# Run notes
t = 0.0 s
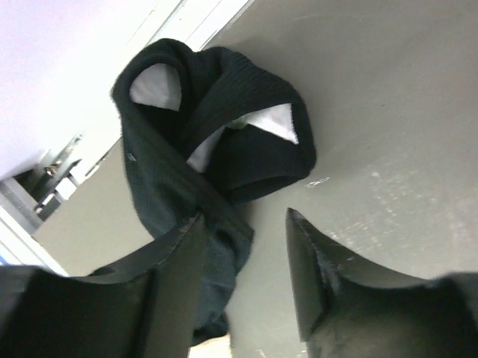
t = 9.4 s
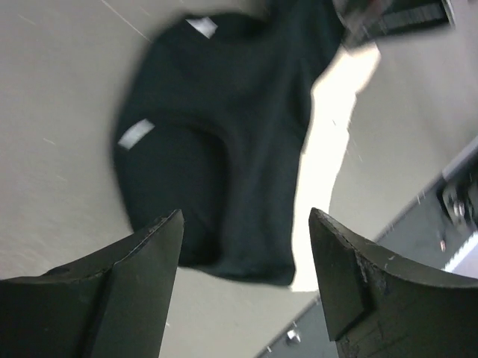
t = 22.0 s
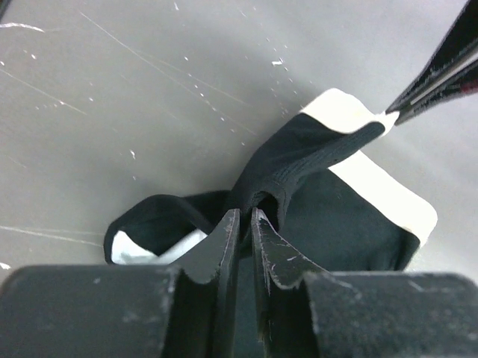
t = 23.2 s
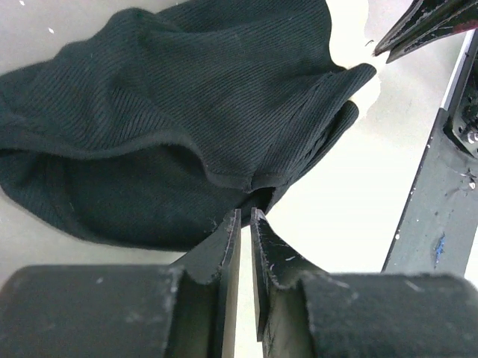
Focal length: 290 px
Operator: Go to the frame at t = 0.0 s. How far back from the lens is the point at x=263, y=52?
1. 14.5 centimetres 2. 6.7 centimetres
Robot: 1
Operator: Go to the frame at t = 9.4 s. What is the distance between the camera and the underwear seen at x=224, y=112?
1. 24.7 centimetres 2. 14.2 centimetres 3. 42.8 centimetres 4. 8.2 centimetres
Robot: 1
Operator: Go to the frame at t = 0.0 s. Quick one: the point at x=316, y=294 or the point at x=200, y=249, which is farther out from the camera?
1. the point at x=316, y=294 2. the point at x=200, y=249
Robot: 2
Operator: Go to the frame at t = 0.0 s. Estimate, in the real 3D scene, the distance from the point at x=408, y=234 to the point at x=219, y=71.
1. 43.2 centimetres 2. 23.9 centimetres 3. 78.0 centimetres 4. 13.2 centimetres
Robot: 4
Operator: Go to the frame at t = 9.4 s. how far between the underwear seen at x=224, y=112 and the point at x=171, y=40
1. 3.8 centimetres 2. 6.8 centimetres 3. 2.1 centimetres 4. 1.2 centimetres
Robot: 2
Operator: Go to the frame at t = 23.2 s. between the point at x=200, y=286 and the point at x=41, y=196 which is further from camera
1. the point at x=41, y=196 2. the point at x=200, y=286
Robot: 1
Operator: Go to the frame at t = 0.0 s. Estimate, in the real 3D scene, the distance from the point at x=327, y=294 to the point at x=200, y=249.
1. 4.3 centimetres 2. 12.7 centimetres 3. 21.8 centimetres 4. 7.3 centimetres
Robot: 4
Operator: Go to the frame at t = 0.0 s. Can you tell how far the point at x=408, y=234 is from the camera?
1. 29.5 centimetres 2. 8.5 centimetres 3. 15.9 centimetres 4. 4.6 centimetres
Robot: 3
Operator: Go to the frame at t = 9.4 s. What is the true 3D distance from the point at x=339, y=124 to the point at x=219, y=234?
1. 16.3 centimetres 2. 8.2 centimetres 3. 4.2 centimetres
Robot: 1
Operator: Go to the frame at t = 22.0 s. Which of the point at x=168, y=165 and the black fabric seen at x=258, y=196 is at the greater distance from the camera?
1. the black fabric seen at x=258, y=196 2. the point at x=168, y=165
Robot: 2
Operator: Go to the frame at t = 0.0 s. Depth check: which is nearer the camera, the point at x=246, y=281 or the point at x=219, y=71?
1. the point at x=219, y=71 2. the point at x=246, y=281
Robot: 1
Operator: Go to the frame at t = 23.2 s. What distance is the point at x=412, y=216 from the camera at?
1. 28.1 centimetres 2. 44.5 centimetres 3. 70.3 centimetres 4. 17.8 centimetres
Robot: 1
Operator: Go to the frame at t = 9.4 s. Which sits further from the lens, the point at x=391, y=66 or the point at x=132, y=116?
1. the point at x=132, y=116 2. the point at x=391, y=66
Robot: 2
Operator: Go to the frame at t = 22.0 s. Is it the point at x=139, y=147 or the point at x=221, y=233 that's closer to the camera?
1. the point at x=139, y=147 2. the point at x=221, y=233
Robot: 2
